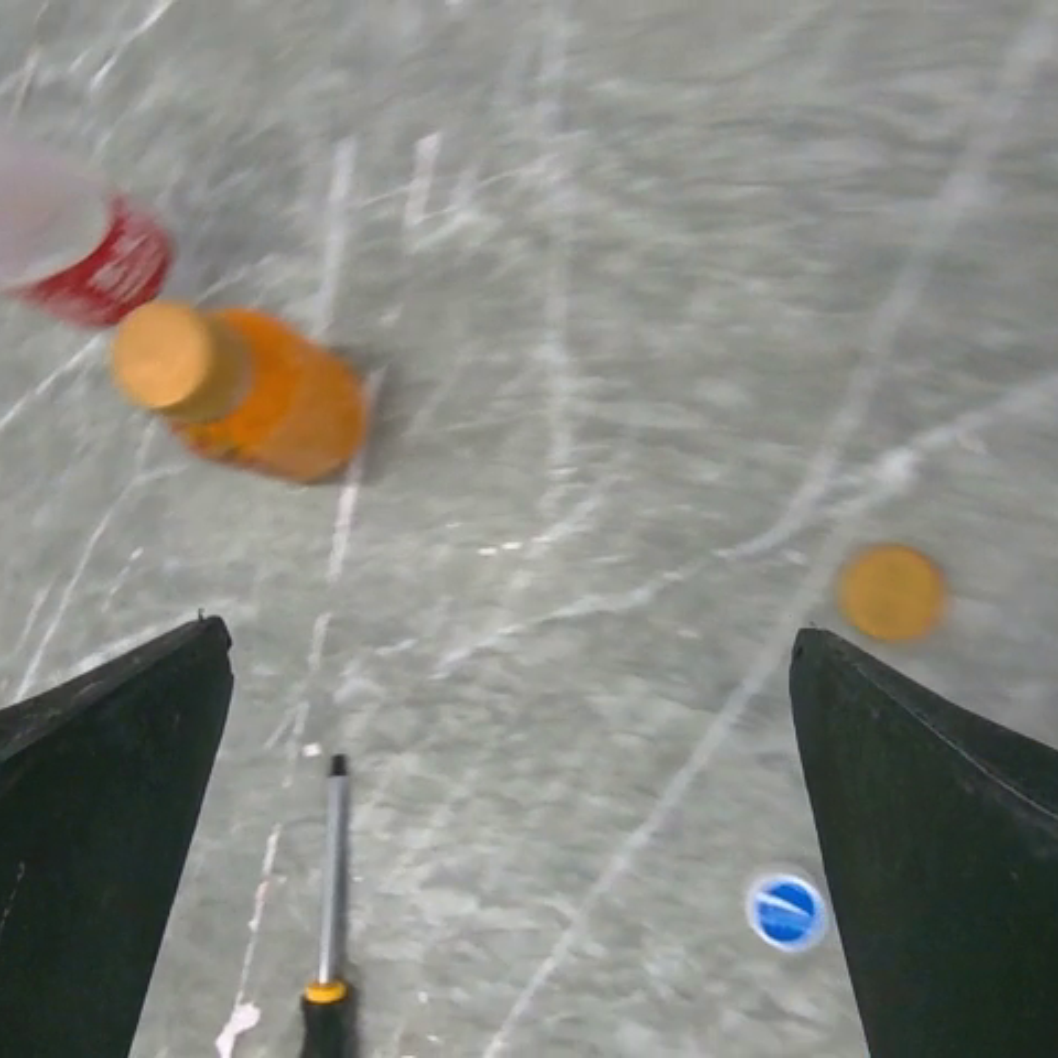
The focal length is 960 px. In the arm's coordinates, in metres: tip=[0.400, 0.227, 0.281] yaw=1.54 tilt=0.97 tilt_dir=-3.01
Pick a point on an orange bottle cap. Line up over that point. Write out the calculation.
Orange bottle cap: pixel (177, 353)
Spot straight below the gripper: (671, 622)
Offset right in the picture: about -0.155 m
Offset up in the picture: about 0.092 m
Picture right, in the arm's axes = (cos(yaw), sin(yaw)) = (cos(1.54), sin(1.54)) = (0.031, 1.000)
Picture up, in the arm's axes = (-sin(yaw), cos(yaw)) = (-1.000, 0.031)
Move = offset right * picture right + offset up * picture up = -0.155 * (0.031, 1.000) + 0.092 * (-1.000, 0.031) = (-0.097, -0.152) m
New position = tip + move = (0.400, 0.227) + (-0.097, -0.152) = (0.303, 0.075) m
Length of the move = sqrt((-0.097)^2 + (-0.152)^2) = 0.180 m
Lined up before the move (within 0.02 m)? 0.180 >= 0.02, so no
